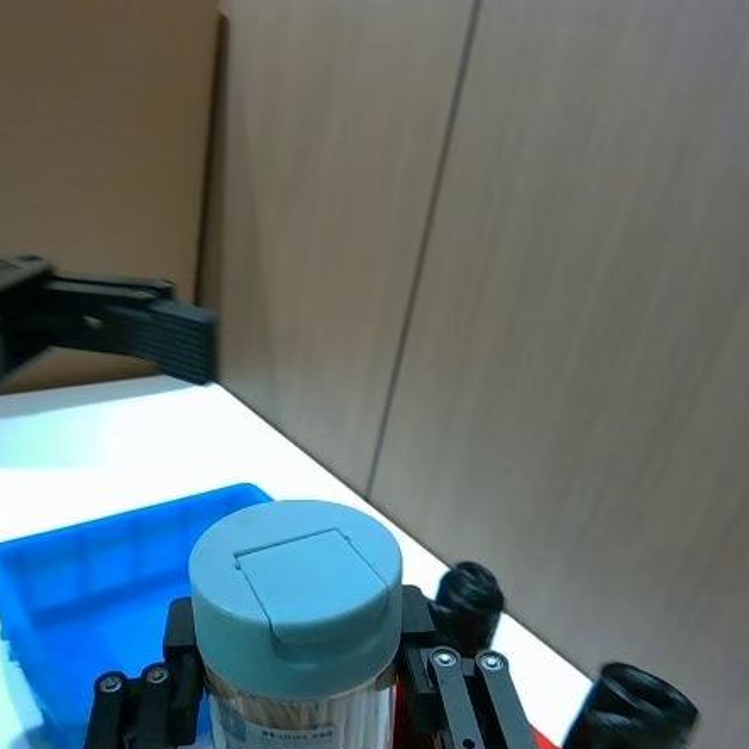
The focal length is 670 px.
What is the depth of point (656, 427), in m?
0.476
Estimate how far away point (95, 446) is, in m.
0.767
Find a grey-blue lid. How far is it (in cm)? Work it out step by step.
Location: (294, 577)
Endpoints: (192, 599), (400, 599)
Apparent size = 400 − 192 = 208 px
True size ≈ 4.2 cm
Distance from the camera = focal length × true size ÷ apparent size = 670 × 4.2 ÷ 208 = 13.5 cm
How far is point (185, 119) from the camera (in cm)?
84.5
